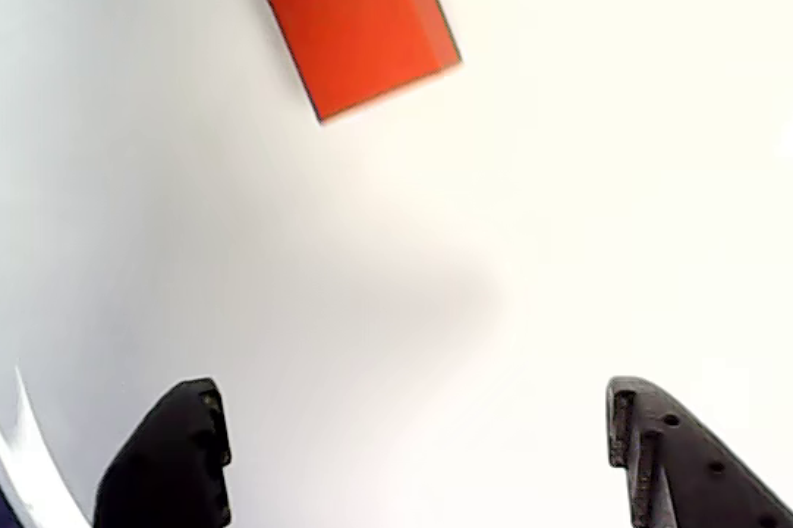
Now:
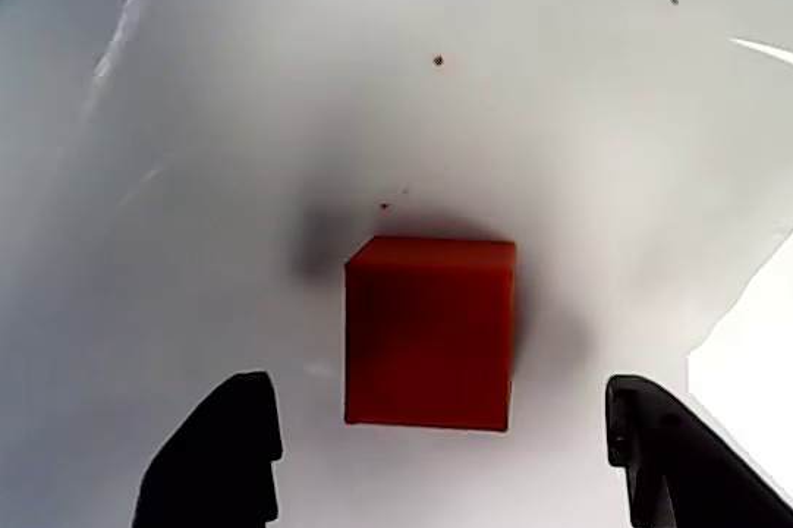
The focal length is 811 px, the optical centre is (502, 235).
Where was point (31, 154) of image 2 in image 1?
[76, 111]
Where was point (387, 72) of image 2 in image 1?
out of view
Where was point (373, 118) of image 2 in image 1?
out of view
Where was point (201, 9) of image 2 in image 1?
out of view
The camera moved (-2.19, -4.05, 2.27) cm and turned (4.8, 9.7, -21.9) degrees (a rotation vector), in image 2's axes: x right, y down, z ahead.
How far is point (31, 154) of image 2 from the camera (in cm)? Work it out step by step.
Match in image 1: (76, 111)
Lens distortion: too large to triangulate
Depth by eye ≈ 12.1 cm
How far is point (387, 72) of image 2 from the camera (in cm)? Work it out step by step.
Match in image 1: out of view, so can't triangulate
Depth by eye ≈ 12.1 cm
